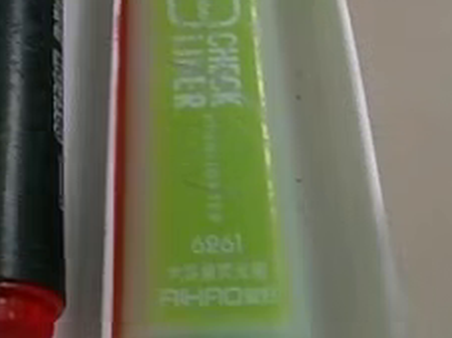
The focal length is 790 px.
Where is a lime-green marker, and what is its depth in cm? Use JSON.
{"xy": [214, 333], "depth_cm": 10.3}
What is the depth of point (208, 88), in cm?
12.4
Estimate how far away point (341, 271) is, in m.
0.118
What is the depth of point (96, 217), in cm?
12.6
